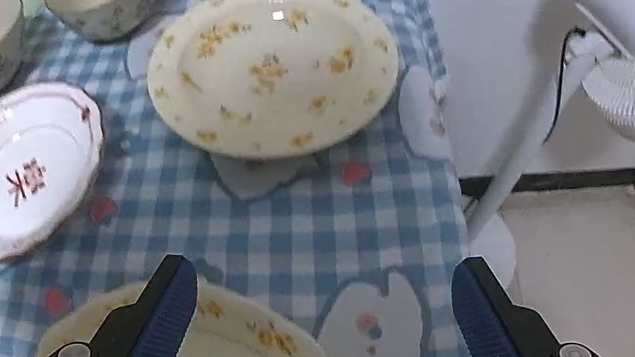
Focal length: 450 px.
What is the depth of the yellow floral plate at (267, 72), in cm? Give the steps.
Real span ~ 20.4 cm
Edges: (148, 71), (397, 71)
Span in pixels = 397 - 148 = 249 px
Depth = focal length * real span / span in pixels = 450 * 20.4 / 249 = 36.9 cm
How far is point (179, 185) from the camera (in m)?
0.326
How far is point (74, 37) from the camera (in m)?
0.443
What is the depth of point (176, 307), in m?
0.091
